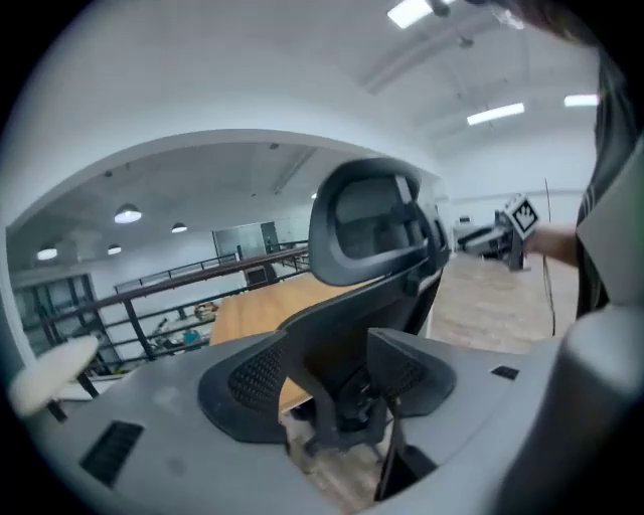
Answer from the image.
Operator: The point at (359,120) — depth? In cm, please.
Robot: Looking through the camera, the point at (359,120) is about 174.2 centimetres away.
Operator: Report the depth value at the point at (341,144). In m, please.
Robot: Measured from the camera, the point at (341,144) is 1.620 metres away.
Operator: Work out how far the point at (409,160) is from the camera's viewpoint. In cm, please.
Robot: Along the camera's viewing axis, the point at (409,160) is 235.4 centimetres out.
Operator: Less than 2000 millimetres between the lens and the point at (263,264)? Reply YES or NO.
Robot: YES.
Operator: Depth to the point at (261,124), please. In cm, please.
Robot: The distance from the camera to the point at (261,124) is 107.3 centimetres.
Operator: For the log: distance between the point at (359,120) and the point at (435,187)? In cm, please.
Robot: Taking depth into account, the point at (359,120) and the point at (435,187) are 327.6 centimetres apart.
